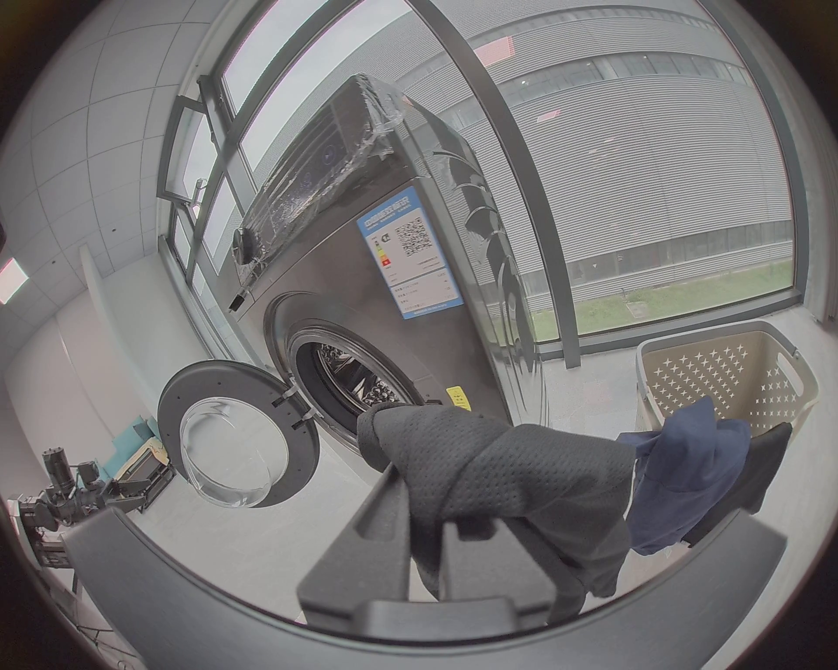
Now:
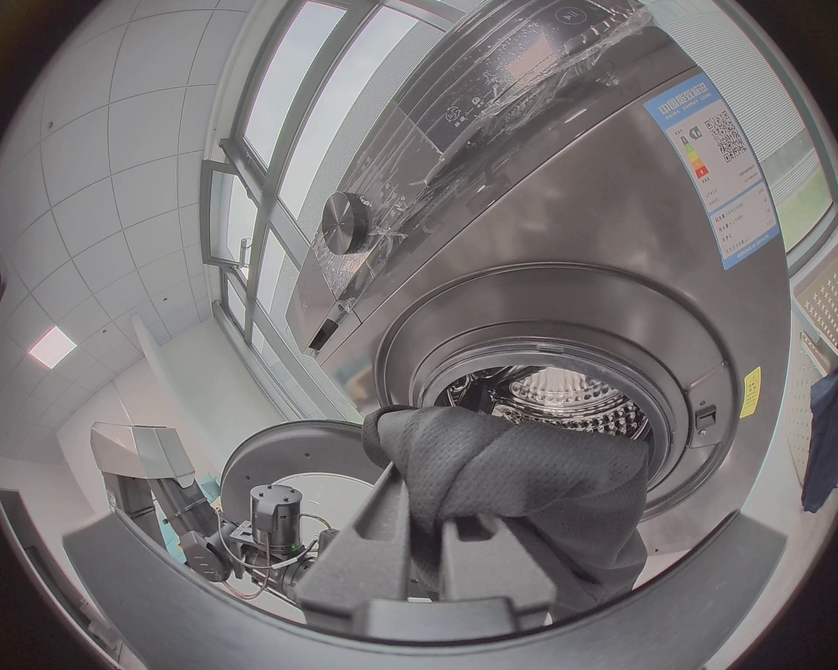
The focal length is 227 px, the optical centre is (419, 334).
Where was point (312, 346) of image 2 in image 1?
[231, 307]
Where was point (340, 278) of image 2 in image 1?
[242, 274]
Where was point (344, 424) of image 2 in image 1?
[246, 365]
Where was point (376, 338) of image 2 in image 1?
[263, 312]
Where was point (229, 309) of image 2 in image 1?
[174, 245]
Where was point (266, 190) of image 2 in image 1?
[229, 137]
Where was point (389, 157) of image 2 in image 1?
[260, 220]
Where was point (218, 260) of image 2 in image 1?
[171, 195]
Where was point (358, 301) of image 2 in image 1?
[252, 289]
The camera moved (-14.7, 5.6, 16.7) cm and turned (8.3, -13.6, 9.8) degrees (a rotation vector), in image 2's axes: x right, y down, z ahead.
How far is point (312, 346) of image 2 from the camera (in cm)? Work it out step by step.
Match in image 1: (231, 307)
Lens distortion: too large to triangulate
Depth ≈ 36.5 cm
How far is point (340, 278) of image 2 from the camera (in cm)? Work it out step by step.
Match in image 1: (242, 274)
Lens distortion: too large to triangulate
Depth ≈ 23.7 cm
